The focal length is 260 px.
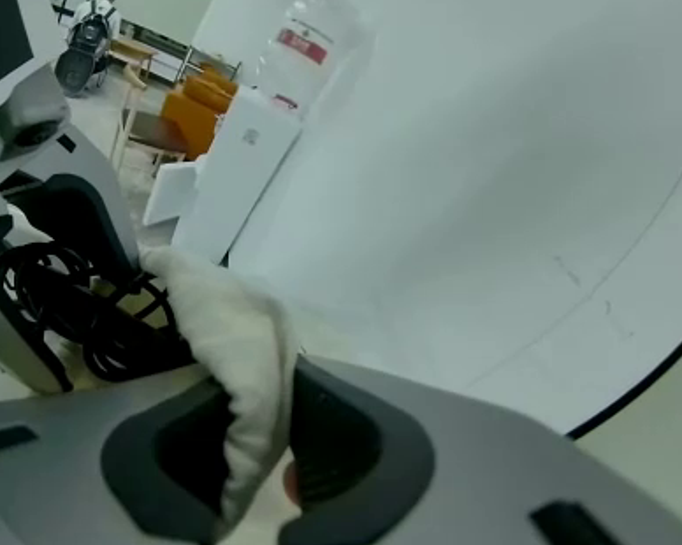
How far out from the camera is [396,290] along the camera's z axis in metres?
0.43

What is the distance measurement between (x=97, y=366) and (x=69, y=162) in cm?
12.7

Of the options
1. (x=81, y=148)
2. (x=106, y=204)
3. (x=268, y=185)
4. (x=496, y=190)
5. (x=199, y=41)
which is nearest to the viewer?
(x=81, y=148)

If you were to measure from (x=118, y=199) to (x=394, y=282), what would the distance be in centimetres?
39.1

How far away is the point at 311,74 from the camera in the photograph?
83.5 centimetres

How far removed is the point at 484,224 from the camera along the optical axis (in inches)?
13.45

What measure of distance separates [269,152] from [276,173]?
0.10 metres

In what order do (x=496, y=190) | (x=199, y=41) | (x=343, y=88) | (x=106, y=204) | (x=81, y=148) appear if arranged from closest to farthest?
(x=81, y=148), (x=106, y=204), (x=496, y=190), (x=343, y=88), (x=199, y=41)

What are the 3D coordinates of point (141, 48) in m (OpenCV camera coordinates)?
(-2.237, -2.615, 1.849)

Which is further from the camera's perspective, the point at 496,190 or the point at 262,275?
the point at 262,275

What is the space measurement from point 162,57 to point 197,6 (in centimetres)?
87.6

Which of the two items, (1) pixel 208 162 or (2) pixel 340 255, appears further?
(1) pixel 208 162

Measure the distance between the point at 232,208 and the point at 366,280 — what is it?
0.87m

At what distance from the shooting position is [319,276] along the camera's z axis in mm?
606

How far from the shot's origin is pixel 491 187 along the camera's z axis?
0.34 meters

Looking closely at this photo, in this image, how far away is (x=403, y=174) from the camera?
0.48m

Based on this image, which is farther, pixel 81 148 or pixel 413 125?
pixel 413 125

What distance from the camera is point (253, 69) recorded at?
9.499 feet

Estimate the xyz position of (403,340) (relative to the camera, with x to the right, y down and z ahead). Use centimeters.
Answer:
(9.0, 9.7, 39.4)

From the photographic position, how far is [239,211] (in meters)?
1.13

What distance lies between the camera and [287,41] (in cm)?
72.6

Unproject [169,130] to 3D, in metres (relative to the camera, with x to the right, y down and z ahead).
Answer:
(-0.928, -0.774, 1.129)

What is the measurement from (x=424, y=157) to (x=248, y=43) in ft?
12.60
